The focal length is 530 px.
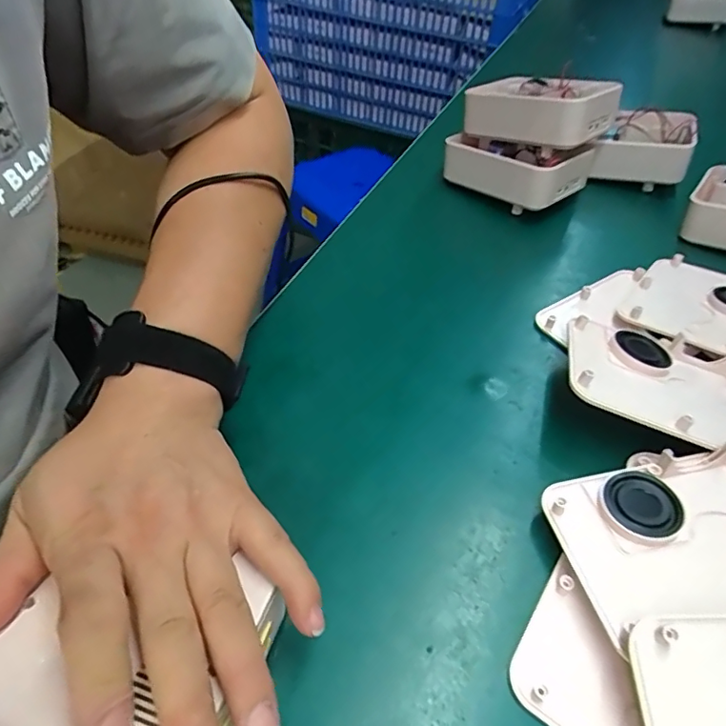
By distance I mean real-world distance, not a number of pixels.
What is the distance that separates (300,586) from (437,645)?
8.4 centimetres

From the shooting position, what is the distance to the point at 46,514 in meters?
0.22

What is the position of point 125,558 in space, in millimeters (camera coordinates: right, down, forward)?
(-92, 76, 205)

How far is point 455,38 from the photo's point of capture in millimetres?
1177

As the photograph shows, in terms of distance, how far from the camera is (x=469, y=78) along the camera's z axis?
3.913ft

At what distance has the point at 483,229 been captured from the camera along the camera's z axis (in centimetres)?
54.1

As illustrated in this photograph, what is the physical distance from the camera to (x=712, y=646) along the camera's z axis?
0.736 ft

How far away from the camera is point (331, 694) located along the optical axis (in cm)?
24.1

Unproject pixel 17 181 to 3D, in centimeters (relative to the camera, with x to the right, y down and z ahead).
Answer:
(-14.5, -7.6, 22.3)

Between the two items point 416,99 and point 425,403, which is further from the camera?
point 416,99

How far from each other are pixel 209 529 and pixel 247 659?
5.4 centimetres

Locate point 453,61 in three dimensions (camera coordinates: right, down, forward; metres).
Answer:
(0.205, -0.686, 1.202)

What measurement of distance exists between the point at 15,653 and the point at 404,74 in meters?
1.35

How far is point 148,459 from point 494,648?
0.19 meters

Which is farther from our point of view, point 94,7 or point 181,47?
point 181,47

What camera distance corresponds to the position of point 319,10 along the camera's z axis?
1.27m

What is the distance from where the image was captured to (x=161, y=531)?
0.22m

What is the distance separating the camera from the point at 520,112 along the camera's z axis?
20.01 inches

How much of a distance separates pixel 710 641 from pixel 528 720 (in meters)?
0.09

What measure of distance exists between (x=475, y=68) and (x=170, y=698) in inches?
51.44

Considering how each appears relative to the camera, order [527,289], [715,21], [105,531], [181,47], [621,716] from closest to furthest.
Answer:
1. [105,531]
2. [621,716]
3. [181,47]
4. [527,289]
5. [715,21]

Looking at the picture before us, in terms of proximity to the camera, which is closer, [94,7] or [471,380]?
[94,7]

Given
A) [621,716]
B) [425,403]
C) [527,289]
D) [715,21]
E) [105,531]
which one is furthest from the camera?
[715,21]
